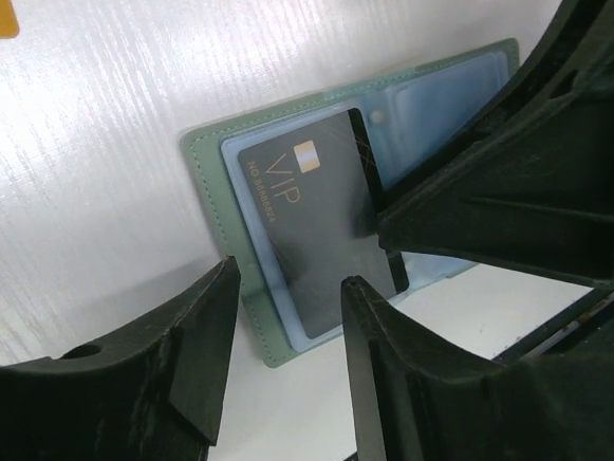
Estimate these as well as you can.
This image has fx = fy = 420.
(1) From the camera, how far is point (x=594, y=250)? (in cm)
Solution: 13.8 cm
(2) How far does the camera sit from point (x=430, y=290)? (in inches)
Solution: 8.4 in
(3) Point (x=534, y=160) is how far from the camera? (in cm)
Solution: 13.3 cm
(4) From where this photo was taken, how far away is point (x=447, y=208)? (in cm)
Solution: 15.0 cm
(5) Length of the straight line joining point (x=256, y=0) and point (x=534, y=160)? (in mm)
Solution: 113 mm
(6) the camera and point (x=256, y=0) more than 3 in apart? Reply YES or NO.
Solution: YES
